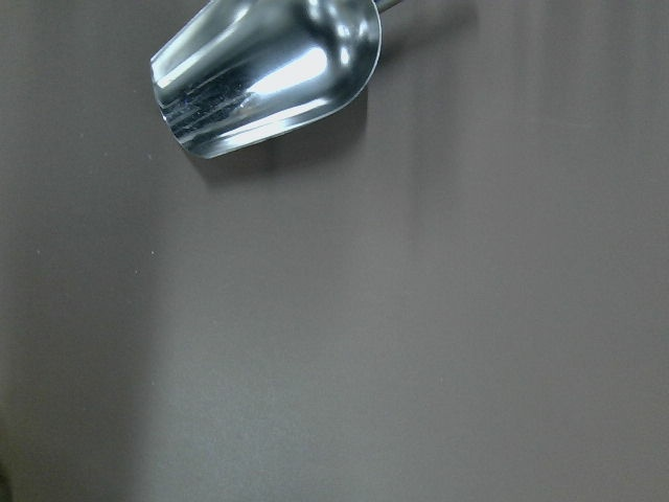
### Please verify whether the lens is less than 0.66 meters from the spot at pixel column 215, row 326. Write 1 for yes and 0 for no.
1

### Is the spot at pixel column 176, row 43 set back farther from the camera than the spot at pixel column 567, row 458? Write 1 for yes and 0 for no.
0

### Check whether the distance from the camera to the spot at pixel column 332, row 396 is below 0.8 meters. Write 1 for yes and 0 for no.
1

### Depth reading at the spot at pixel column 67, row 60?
Around 0.309 meters

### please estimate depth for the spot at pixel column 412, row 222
Around 0.342 meters

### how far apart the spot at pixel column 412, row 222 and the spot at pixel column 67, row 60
Around 0.250 meters

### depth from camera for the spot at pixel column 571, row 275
Around 0.360 meters

